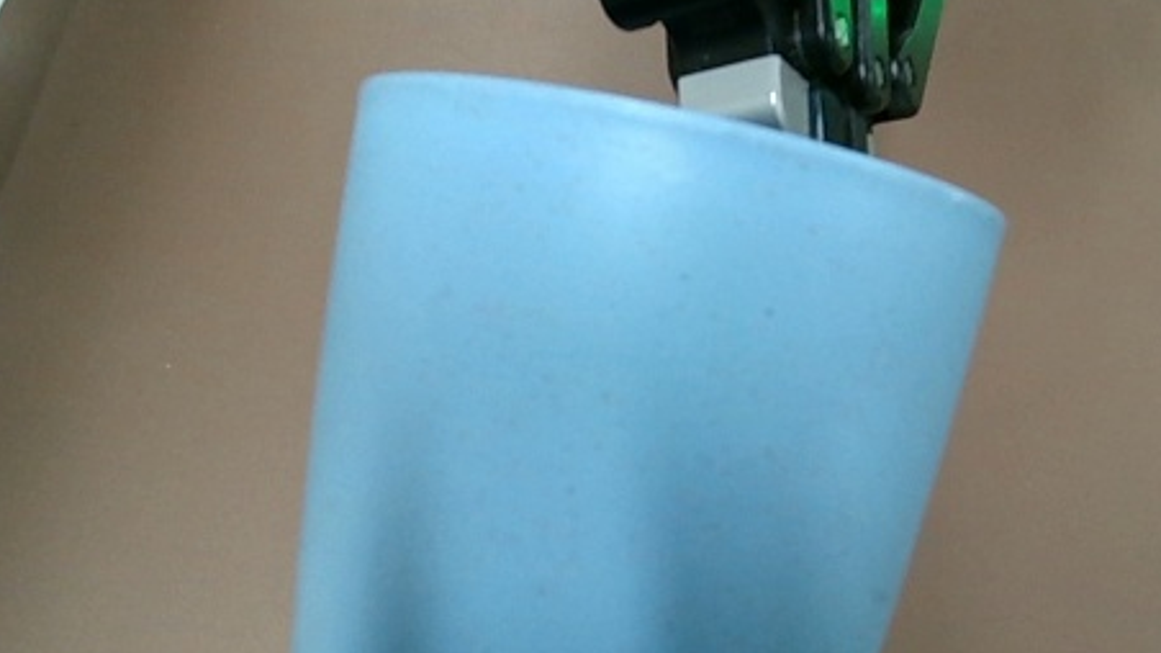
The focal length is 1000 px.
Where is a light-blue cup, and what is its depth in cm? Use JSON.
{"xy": [643, 368], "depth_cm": 7.9}
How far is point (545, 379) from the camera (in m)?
0.080
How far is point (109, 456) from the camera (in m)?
0.522
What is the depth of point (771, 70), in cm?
13.7
